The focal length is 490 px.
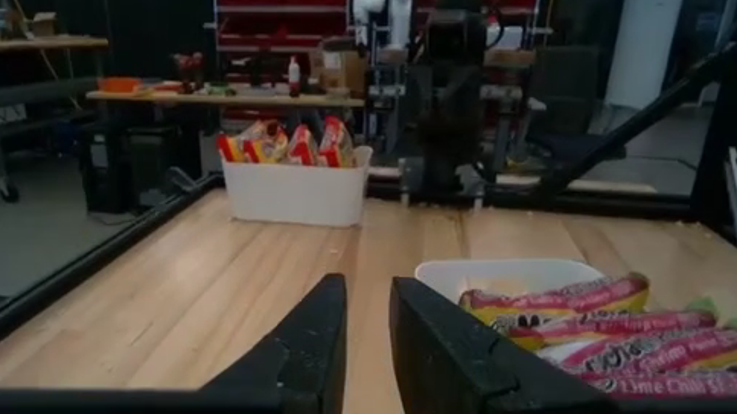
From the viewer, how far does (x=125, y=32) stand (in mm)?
3451

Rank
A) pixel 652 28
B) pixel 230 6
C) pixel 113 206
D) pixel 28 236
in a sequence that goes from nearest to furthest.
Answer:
pixel 28 236 < pixel 113 206 < pixel 230 6 < pixel 652 28

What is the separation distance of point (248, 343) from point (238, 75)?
9.532 ft

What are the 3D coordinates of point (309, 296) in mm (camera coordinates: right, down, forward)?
(-11, 17, 92)

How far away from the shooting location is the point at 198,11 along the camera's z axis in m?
3.447

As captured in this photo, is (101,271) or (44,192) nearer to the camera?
(101,271)

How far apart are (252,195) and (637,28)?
4.089m

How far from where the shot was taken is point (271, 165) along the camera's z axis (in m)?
0.632

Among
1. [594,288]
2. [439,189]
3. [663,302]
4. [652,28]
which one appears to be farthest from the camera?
[652,28]

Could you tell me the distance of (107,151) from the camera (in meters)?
2.736

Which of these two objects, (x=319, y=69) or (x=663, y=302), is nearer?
(x=663, y=302)

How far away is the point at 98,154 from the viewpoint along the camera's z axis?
2.766 m

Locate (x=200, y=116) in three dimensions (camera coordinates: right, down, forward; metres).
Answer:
(-1.016, -0.546, 2.905)

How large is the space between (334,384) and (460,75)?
520 mm

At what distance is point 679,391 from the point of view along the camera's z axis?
0.666 ft

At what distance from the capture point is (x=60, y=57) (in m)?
3.246

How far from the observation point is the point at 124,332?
0.402 metres

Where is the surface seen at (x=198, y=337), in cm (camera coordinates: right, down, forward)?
(-14.4, 11.0, 40.4)

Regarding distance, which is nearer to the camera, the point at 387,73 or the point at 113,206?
the point at 387,73

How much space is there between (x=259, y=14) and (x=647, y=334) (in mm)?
3468

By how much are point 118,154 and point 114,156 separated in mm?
19

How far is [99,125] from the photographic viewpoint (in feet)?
8.994

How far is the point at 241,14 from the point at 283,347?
3.620 meters
